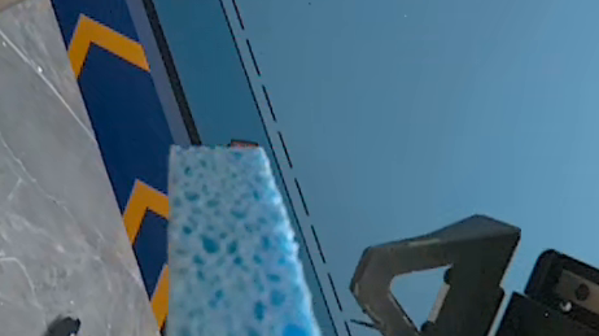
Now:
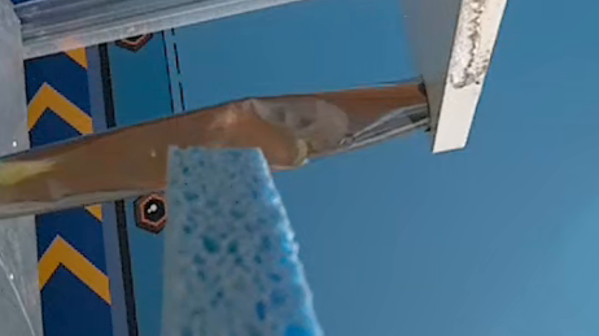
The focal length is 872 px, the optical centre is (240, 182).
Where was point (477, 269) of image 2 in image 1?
out of view
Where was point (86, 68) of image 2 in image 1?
out of view
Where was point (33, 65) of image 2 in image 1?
out of view
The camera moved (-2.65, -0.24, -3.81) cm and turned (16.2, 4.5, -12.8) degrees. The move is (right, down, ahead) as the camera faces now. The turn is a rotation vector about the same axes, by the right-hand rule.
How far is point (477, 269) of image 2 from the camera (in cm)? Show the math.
In image 1: out of view, so can't triangulate
Depth ≈ 84.3 cm
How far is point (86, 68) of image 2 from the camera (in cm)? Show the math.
In image 1: out of view, so can't triangulate
Depth ≈ 96.2 cm
